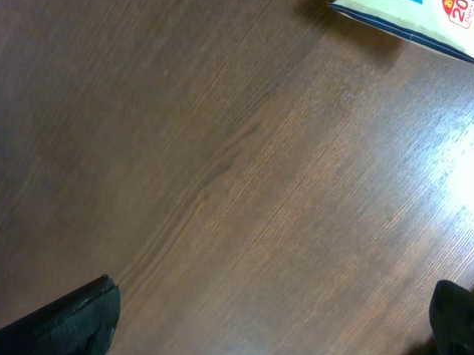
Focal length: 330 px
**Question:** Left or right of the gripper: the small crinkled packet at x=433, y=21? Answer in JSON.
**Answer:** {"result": "right"}

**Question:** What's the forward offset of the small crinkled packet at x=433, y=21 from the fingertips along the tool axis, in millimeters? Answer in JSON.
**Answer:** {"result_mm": 233}

